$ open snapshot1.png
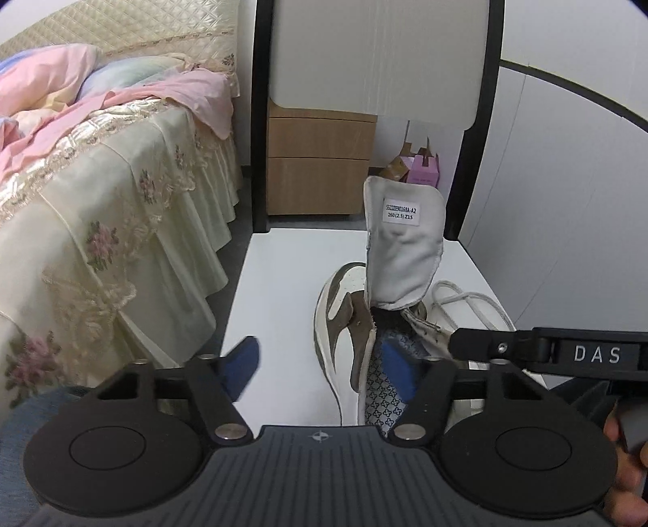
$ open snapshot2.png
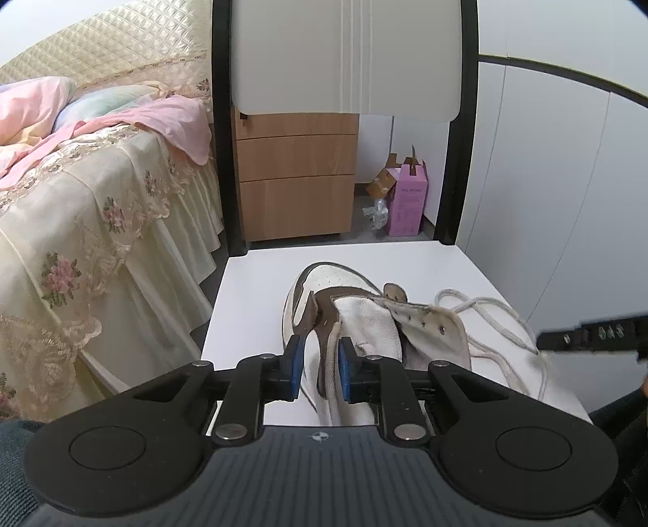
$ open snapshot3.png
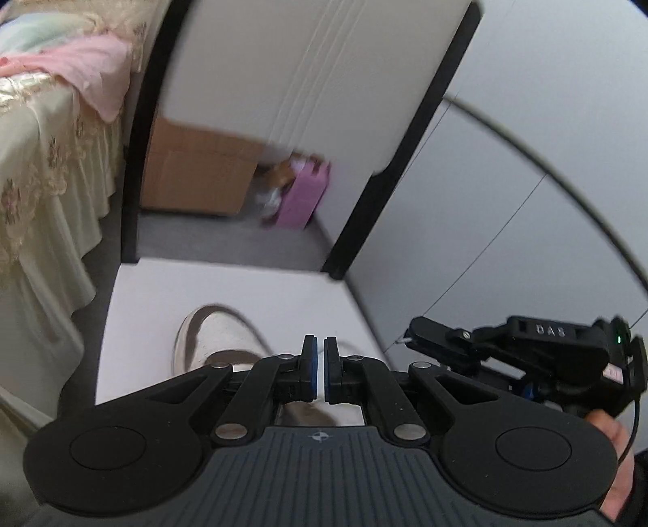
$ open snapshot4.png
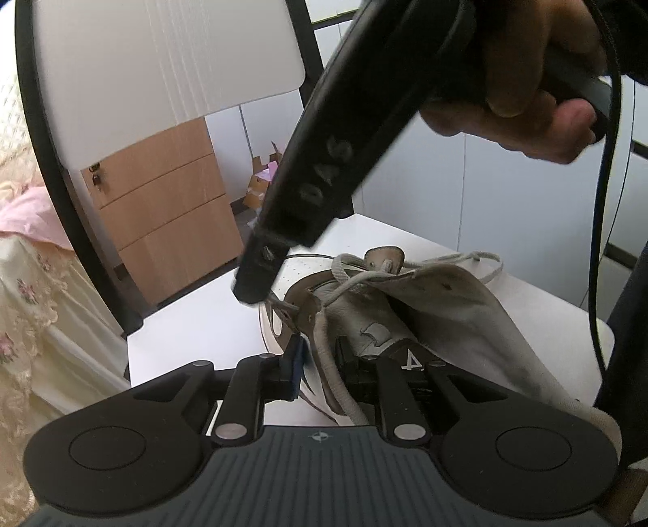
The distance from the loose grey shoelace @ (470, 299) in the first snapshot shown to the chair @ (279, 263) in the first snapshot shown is 25.8 centimeters.
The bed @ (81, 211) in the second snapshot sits 27.0 centimeters from the camera.
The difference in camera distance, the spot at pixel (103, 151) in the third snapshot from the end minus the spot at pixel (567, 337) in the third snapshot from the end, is 17.7 centimeters.
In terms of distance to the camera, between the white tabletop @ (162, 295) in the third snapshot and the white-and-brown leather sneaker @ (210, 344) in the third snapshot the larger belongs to the white tabletop.
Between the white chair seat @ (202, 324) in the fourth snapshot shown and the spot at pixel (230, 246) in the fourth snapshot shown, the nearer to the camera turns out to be the white chair seat @ (202, 324) in the fourth snapshot shown.
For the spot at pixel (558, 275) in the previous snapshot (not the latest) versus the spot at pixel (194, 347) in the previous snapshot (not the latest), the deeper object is the spot at pixel (558, 275) in the previous snapshot (not the latest).
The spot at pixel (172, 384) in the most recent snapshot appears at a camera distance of 7.8 centimeters.
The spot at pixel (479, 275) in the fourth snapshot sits 27.1 centimeters from the camera.
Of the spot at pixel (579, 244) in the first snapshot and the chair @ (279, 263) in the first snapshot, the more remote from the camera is the spot at pixel (579, 244) in the first snapshot.
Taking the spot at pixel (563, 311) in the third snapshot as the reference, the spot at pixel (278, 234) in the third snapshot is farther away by 75.1 centimeters.
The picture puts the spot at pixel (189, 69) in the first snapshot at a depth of 85.9 centimeters.
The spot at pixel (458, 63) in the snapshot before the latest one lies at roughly 29.9 centimeters from the camera.
